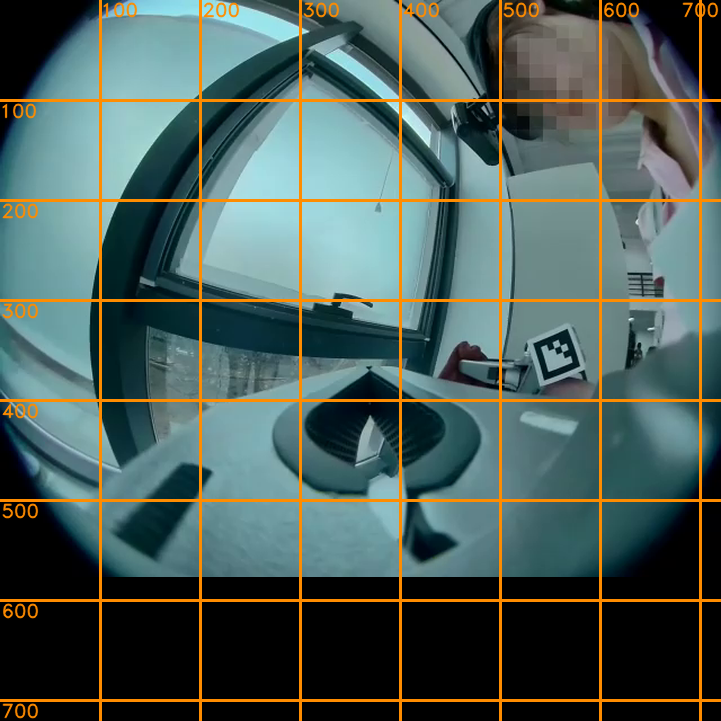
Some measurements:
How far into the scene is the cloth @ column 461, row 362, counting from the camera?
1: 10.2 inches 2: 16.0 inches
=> 1
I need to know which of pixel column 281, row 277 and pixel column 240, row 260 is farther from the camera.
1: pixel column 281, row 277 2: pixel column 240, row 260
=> 1
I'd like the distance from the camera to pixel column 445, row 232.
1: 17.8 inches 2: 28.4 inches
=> 2
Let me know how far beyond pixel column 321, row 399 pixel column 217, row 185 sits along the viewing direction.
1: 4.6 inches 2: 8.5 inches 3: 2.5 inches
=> 2
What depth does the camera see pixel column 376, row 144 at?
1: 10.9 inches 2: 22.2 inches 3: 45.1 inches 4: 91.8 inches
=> 2
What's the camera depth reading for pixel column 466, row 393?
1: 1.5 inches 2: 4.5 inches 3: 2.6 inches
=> 3
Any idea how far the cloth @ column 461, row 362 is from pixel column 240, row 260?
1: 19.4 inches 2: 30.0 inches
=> 1
